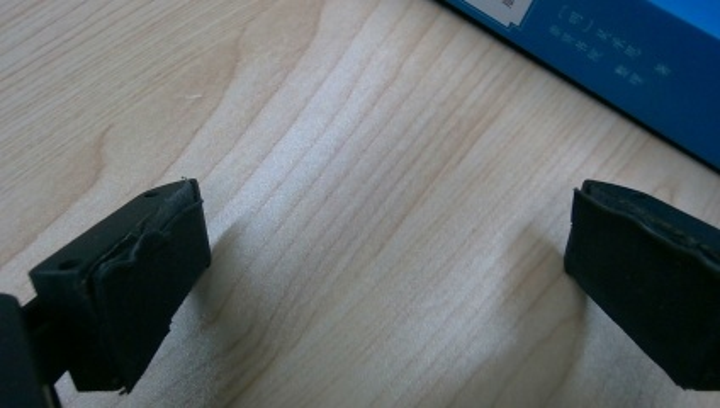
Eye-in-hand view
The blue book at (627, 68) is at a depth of 10 cm.
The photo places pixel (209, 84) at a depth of 12 cm.
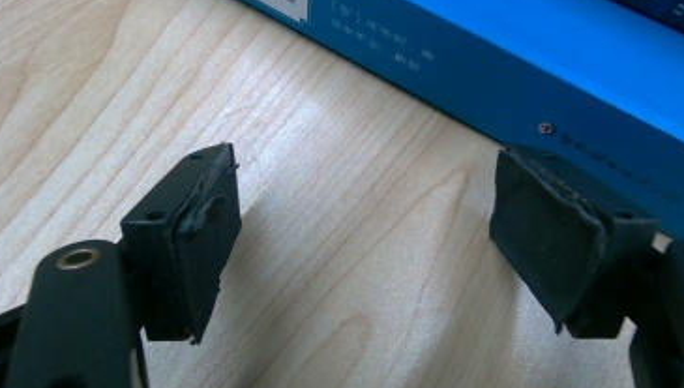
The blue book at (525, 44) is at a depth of 9 cm.
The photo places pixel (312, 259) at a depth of 10 cm.
